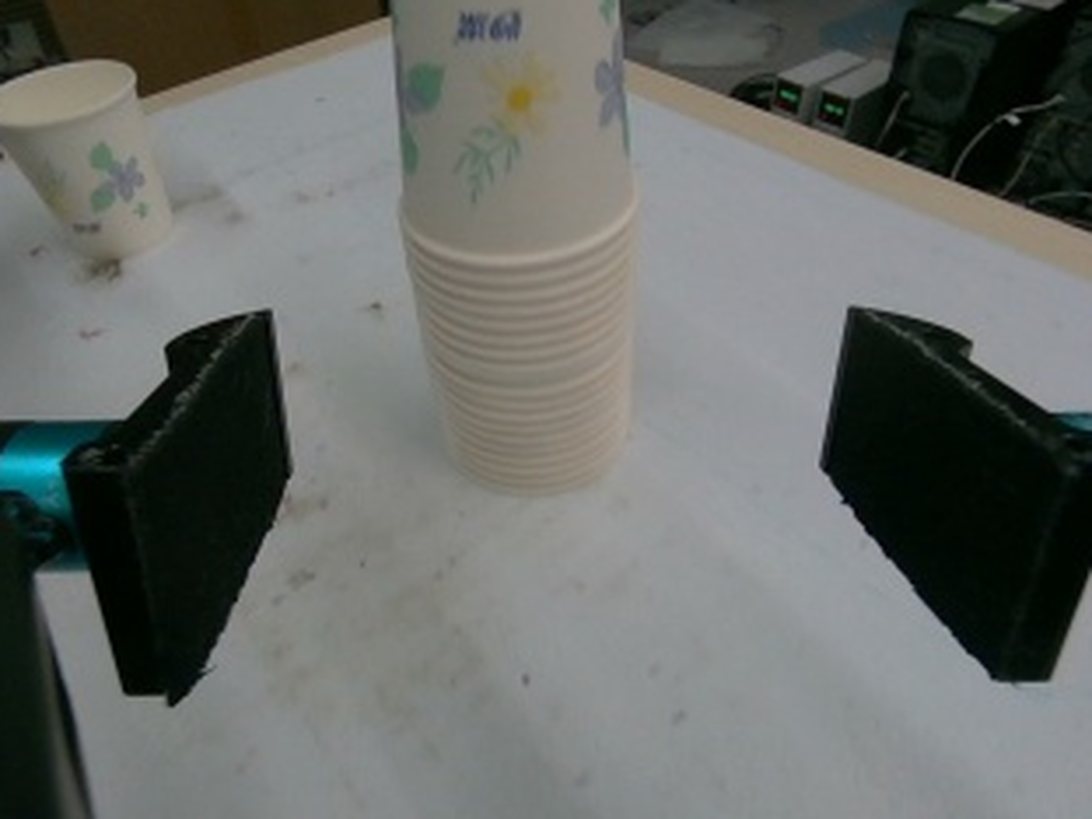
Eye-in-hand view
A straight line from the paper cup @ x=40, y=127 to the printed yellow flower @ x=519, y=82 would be 274 millimeters long.
